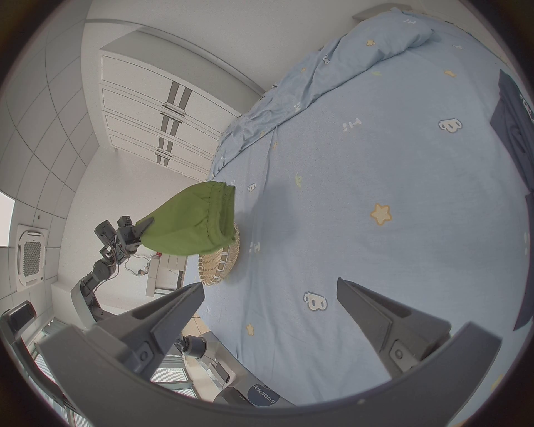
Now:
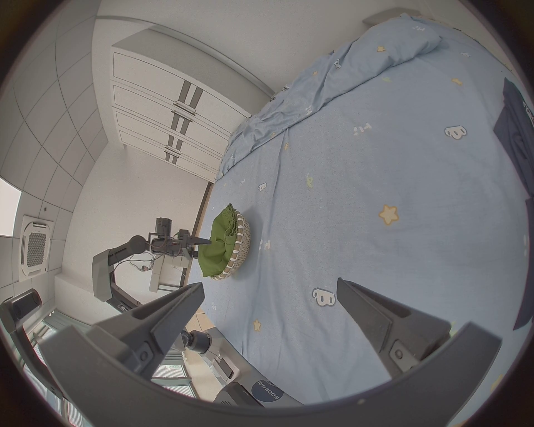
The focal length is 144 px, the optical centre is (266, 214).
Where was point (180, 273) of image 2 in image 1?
[176, 277]
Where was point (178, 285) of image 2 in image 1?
[174, 288]
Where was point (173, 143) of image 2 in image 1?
[164, 145]
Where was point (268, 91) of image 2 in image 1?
[259, 90]
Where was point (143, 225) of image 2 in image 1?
hidden
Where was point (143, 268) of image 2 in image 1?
[140, 272]
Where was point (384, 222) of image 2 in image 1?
[376, 222]
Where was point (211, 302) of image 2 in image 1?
[206, 306]
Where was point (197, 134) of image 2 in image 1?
[188, 136]
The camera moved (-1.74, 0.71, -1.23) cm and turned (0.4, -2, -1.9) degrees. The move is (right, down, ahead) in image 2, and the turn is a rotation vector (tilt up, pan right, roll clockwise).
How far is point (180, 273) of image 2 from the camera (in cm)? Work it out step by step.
In image 1: (176, 277)
Lens distortion: too large to triangulate
Estimated depth ~ 288.0 cm
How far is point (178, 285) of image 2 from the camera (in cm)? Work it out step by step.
In image 1: (174, 288)
Lens distortion: too large to triangulate
Estimated depth ~ 277.7 cm
